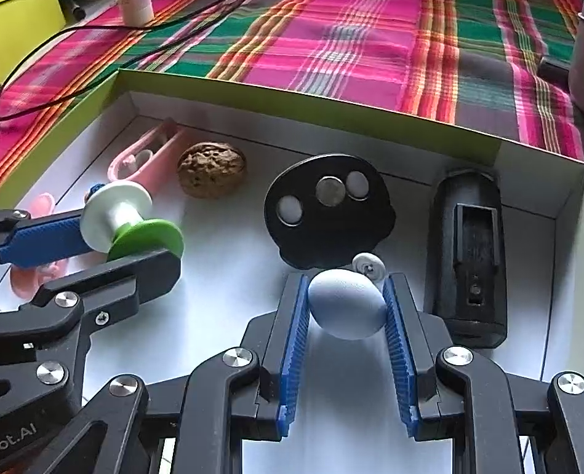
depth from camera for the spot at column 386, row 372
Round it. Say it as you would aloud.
twelve centimetres
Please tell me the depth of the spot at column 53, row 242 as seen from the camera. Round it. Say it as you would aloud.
thirteen centimetres
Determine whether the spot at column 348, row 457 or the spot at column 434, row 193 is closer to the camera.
the spot at column 348, row 457
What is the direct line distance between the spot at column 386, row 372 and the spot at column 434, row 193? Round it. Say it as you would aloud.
seven centimetres
